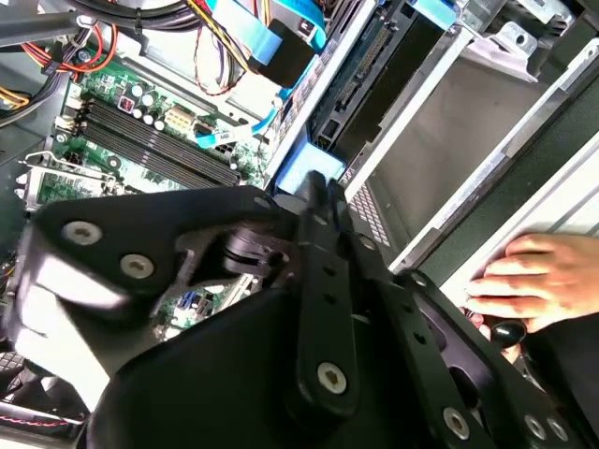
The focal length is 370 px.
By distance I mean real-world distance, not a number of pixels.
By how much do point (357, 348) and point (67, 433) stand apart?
0.988 ft

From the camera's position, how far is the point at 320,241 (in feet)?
0.359

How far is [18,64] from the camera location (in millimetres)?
283

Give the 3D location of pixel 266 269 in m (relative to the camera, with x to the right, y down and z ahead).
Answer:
(-0.010, 0.014, 0.113)

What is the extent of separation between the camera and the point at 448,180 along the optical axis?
218 mm

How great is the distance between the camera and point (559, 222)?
0.379 meters

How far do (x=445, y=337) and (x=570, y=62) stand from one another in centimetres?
11.8

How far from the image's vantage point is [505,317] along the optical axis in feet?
1.286

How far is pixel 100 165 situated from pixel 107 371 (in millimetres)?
301

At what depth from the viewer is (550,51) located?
0.139 metres

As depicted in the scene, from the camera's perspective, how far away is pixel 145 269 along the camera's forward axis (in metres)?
0.071

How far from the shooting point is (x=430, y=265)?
18.4cm

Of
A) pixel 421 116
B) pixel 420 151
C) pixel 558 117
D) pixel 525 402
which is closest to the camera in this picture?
pixel 525 402

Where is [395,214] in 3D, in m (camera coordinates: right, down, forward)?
(0.067, -0.006, 0.257)

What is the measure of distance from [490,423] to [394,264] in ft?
0.354

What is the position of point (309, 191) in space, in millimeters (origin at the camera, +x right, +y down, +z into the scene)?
(4, -12, 144)

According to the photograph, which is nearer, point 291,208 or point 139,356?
point 139,356

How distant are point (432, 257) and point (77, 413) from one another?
0.291 metres

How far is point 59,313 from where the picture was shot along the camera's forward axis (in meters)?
0.066

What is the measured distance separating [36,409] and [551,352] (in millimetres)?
570

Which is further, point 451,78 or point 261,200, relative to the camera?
point 451,78

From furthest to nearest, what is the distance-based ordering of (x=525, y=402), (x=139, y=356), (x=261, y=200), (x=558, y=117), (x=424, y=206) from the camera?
(x=424, y=206)
(x=558, y=117)
(x=261, y=200)
(x=525, y=402)
(x=139, y=356)

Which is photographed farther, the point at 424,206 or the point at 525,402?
the point at 424,206
